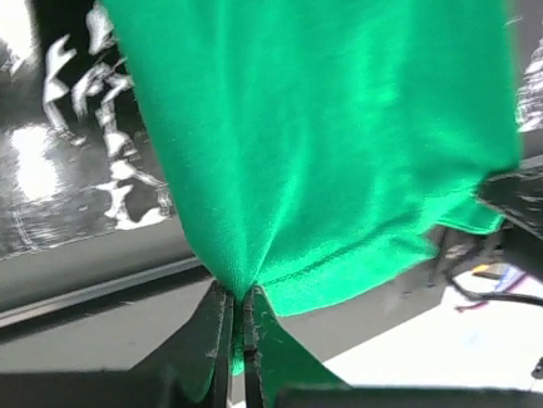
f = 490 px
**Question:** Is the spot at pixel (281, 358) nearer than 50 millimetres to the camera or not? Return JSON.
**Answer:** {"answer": false}

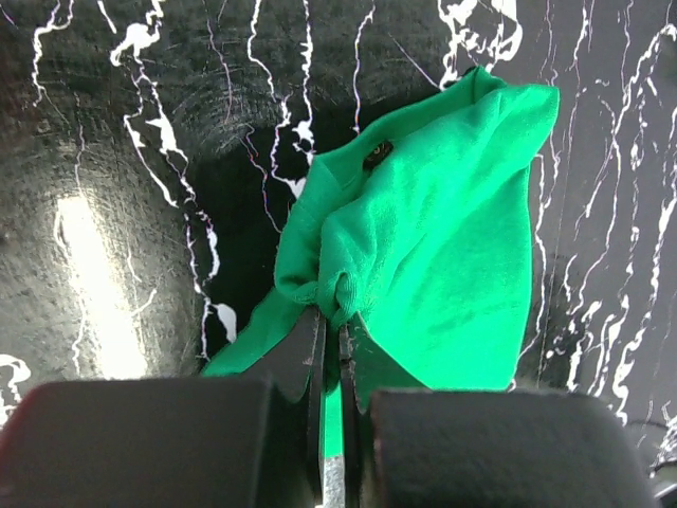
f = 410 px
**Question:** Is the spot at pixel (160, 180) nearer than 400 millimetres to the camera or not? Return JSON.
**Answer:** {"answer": true}

